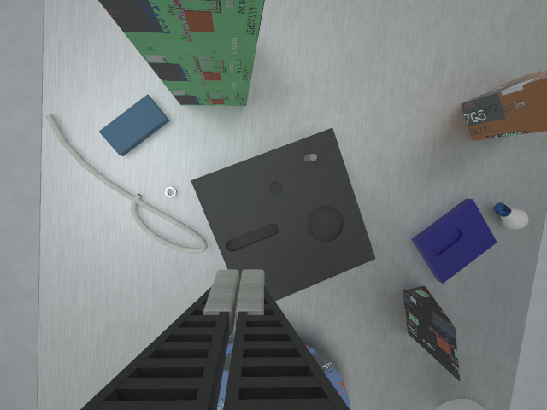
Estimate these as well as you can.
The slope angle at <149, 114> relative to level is 0 degrees.
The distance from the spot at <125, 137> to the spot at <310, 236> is 18.9 cm.
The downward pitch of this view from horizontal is 80 degrees.
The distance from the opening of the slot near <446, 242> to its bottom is 0.4 cm.
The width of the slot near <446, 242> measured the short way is 1.5 cm.
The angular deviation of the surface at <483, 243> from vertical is 90 degrees.
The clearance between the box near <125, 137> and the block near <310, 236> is 5.8 cm.
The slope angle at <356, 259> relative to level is 0 degrees.
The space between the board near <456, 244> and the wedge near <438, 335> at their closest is 1.5 cm.
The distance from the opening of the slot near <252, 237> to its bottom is 0.8 cm.
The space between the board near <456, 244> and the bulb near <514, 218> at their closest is 1.4 cm.
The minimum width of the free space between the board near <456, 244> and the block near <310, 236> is 6.3 cm.
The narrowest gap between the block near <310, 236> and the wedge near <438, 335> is 7.6 cm.
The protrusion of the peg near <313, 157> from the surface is 2.0 cm.
